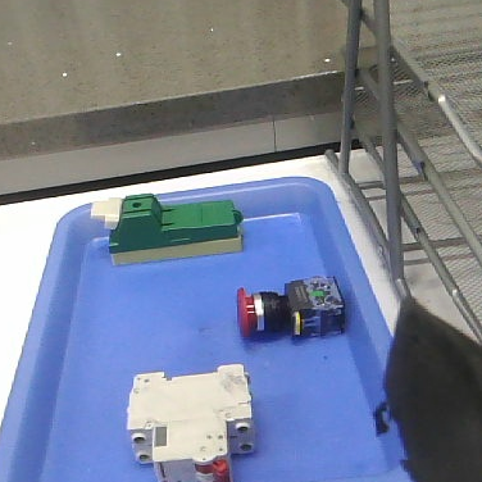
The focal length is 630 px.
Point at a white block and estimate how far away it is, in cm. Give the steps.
Location: (190, 417)
Endpoints: (131, 434), (253, 424)
Apparent span = √((253 − 131)² + (434 − 424)²) = 122 px
Actual span ≈ 7.3 cm
Distance from the camera = focal length × actual span ÷ apparent span = 630 × 7.3 ÷ 122 = 37.7 cm
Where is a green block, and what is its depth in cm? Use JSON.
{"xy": [173, 231], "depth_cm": 55.2}
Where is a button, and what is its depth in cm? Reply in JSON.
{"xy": [289, 309], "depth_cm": 46.3}
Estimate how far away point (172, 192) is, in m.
0.608
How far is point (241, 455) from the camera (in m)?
0.394
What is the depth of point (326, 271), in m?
0.523
